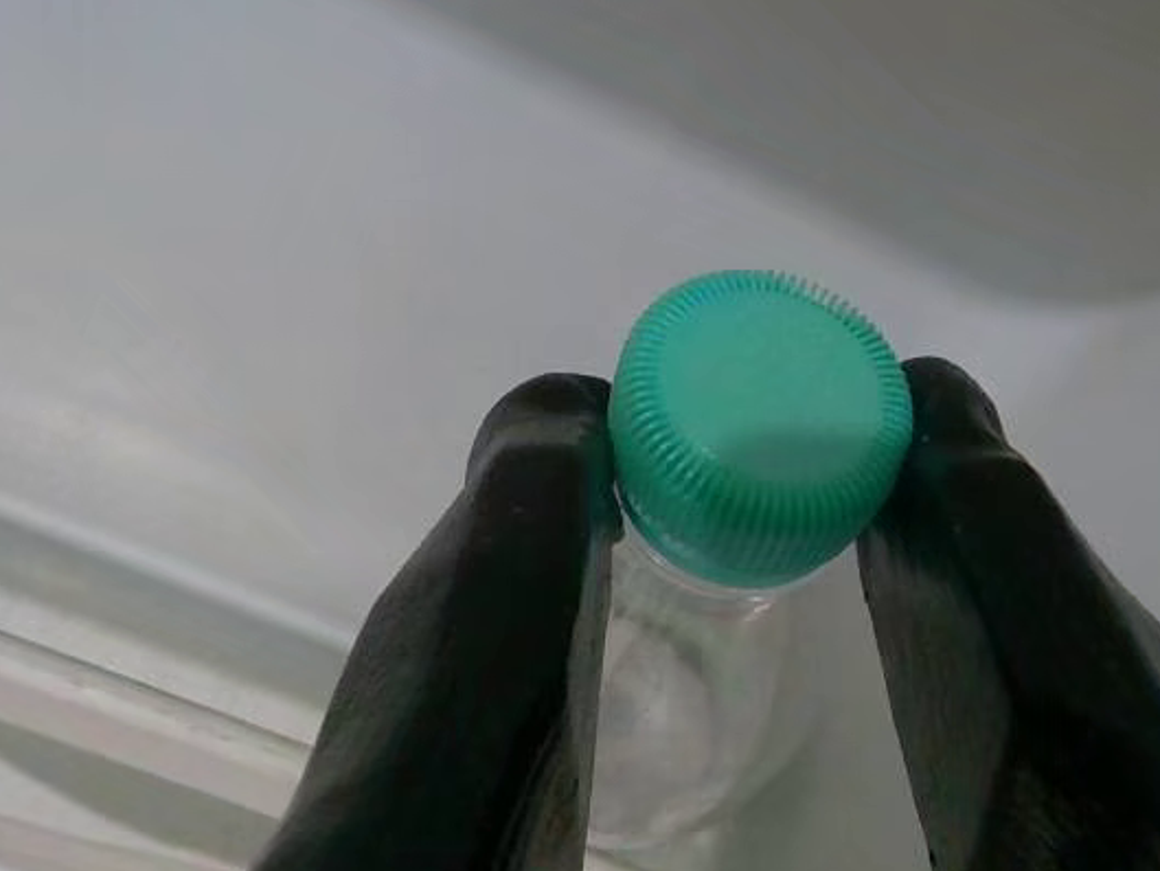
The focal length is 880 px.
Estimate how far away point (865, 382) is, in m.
0.09
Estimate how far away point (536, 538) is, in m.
0.07
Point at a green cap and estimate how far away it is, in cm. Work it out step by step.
Position in the image: (759, 424)
Opposite edges: (694, 576), (810, 285)
Apparent span = √((810 − 694)² + (576 − 285)²) = 313 px
Real span ≈ 3.2 cm
Distance from the camera = focal length × real span ÷ apparent span = 880 × 3.2 ÷ 313 = 9.0 cm
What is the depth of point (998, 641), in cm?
6.3
